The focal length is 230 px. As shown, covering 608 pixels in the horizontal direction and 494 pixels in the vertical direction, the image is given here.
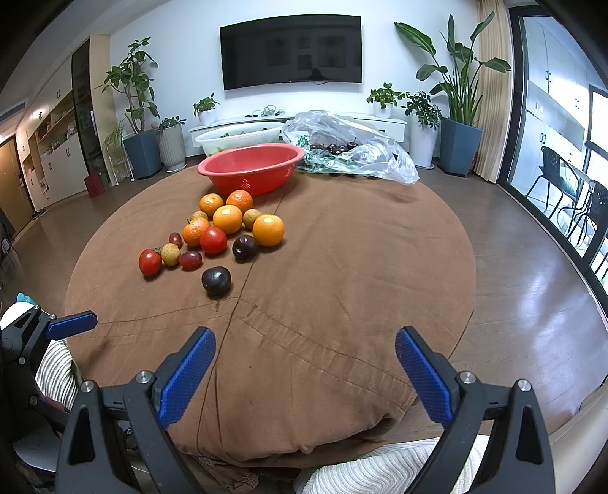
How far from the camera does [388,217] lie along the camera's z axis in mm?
314

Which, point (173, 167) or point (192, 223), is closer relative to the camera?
point (192, 223)

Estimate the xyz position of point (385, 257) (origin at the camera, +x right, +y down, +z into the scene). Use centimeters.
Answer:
(8.8, -0.7, 24.8)

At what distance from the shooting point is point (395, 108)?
1692mm

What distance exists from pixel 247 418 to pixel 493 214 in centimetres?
195.5

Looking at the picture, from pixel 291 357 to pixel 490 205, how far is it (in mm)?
2075

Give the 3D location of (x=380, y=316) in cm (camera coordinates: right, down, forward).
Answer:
(6.4, 4.6, 18.8)

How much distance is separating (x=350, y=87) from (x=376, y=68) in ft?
1.12

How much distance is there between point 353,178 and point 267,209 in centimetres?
19.3

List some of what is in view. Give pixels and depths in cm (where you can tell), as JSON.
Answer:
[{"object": "fruits", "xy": [227, 228], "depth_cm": 26.8}, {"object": "brown-clothed table", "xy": [342, 285], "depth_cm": 21.8}, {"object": "red colander", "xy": [251, 167]}]

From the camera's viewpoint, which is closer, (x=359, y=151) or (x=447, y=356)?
(x=447, y=356)

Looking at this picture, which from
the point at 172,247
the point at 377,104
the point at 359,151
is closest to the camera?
the point at 172,247

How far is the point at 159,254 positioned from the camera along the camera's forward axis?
0.769ft

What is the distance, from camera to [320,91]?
1801mm

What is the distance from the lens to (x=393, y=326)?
18.0cm

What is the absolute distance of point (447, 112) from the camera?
5.305ft

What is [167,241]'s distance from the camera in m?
0.29

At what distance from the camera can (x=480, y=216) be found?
1291 millimetres
